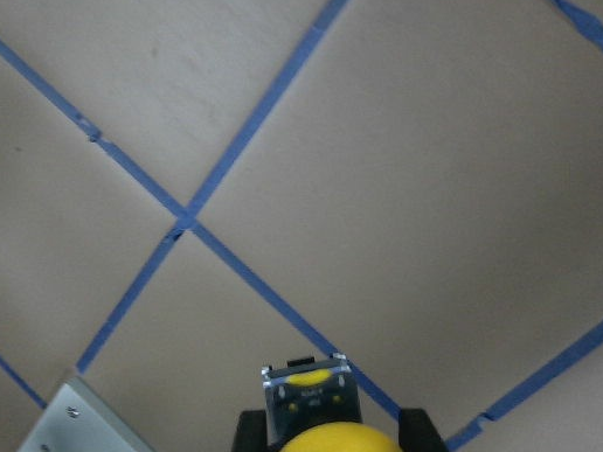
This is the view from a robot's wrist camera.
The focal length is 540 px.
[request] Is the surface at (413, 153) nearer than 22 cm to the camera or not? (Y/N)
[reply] N
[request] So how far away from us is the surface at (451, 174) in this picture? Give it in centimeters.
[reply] 31.8
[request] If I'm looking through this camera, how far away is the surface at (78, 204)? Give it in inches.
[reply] 16.6
